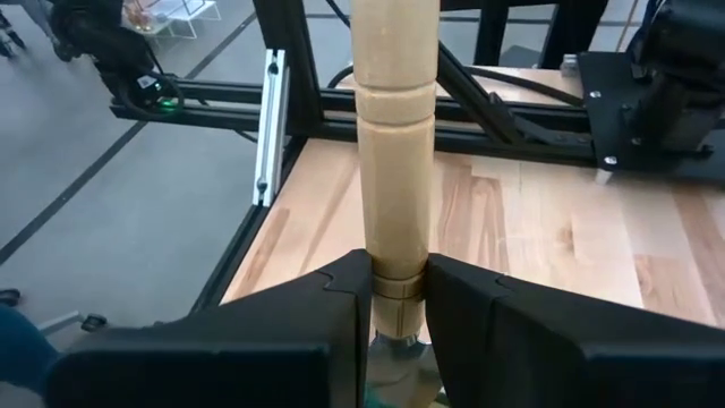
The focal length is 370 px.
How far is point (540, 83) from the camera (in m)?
0.46
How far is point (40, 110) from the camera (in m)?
2.18
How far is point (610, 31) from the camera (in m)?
2.22
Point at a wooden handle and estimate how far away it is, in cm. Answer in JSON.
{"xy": [393, 23], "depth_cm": 6.7}
